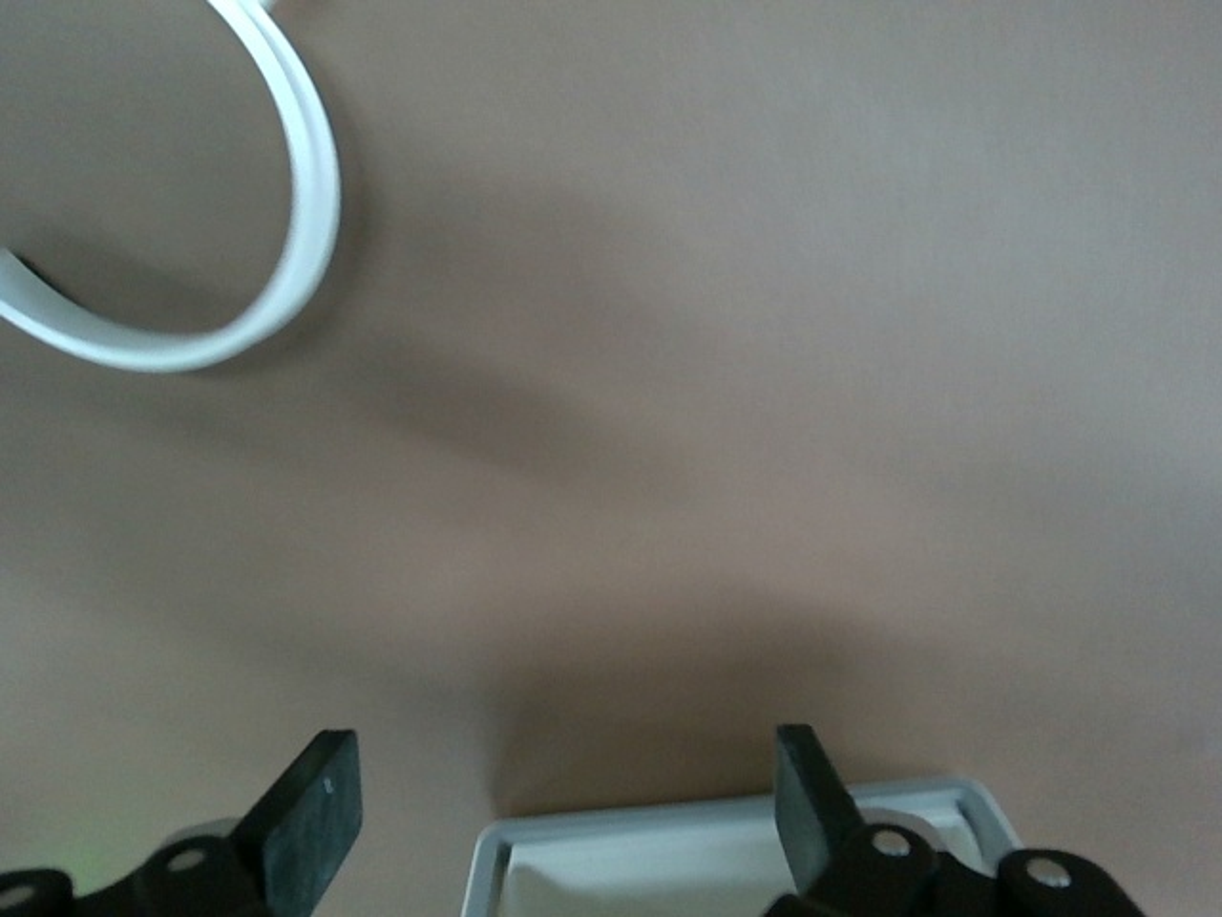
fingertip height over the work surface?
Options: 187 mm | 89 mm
187 mm

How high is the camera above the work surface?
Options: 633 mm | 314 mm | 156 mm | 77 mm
314 mm

